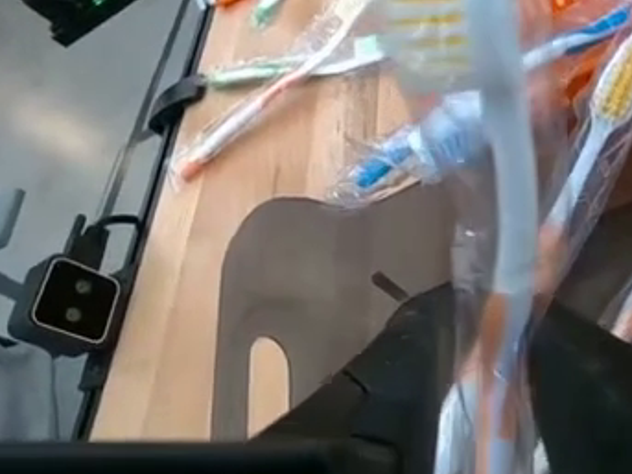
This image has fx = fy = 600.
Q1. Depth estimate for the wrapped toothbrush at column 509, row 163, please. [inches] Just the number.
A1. 3

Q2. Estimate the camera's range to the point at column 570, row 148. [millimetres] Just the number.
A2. 165

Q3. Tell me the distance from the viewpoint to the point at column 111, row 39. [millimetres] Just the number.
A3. 3400

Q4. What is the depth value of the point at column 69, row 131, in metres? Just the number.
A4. 3.10

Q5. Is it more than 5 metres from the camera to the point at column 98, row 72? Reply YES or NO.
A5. NO

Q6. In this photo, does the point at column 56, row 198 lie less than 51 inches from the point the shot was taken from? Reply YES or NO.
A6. NO

